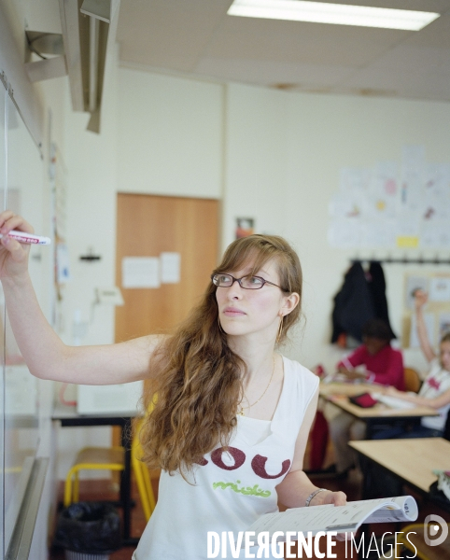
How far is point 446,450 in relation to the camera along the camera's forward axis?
8.54 ft

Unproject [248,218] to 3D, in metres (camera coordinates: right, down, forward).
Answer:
(0.20, -0.51, 4.63)

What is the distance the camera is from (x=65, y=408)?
3242 mm

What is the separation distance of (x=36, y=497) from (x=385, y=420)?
2.29 metres

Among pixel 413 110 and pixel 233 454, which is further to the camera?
pixel 413 110

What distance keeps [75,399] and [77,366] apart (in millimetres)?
2229

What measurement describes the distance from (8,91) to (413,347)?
4.60 metres

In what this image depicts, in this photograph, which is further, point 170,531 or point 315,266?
point 315,266

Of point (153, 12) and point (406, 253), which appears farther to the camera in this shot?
point (406, 253)

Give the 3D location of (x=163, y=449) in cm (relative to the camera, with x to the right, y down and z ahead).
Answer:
(-15, 42, 138)

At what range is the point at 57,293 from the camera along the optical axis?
3037 mm

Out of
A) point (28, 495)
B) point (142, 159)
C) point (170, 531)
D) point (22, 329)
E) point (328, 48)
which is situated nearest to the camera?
point (22, 329)

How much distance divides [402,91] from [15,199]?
4.12 meters

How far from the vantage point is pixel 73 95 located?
2.19 m

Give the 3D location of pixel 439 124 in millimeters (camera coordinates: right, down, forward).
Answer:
(1958, -1421, 5090)

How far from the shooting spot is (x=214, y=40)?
3.58 meters

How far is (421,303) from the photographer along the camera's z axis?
15.4 feet

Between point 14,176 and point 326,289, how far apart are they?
3.90 m

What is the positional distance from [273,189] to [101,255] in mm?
1594

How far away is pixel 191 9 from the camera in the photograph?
3.01 meters

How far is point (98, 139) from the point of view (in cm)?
401

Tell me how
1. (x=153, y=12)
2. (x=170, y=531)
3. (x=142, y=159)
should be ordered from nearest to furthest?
(x=170, y=531), (x=153, y=12), (x=142, y=159)

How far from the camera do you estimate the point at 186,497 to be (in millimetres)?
1377
